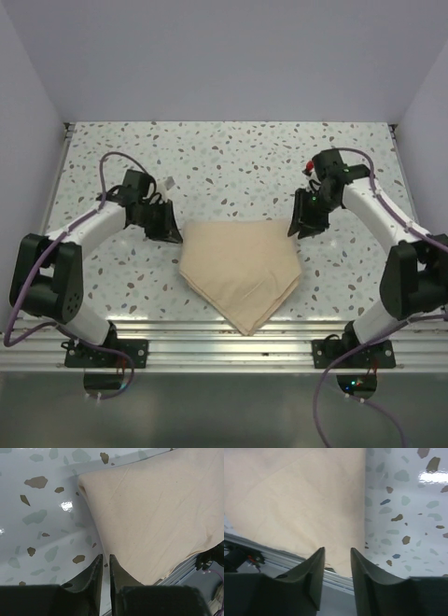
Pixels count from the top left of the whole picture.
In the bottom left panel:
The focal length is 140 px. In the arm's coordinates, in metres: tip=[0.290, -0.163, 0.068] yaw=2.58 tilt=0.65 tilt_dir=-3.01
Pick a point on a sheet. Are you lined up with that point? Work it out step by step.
Sheet: pixel (157, 518)
Where the gripper would land if it went straight down: (87, 534)
Error right in the image ~ 0.080 m
Error up in the image ~ 0.028 m
Image right, in the arm's axes = (cos(yaw), sin(yaw)) = (cos(2.58), sin(2.58)) = (-0.846, 0.533)
Image up, in the arm's axes = (-sin(yaw), cos(yaw)) = (-0.533, -0.846)
Move = error right * image right + error up * image up = 0.080 * (-0.846, 0.533) + 0.028 * (-0.533, -0.846) = (-0.083, 0.019) m
Target = tip + move = (0.290, -0.163) + (-0.083, 0.019) = (0.207, -0.144) m
Length of the move = sqrt((-0.083)**2 + 0.019**2) = 0.085 m
Lined up (within 0.02 m)? 0.085 >= 0.02, so no
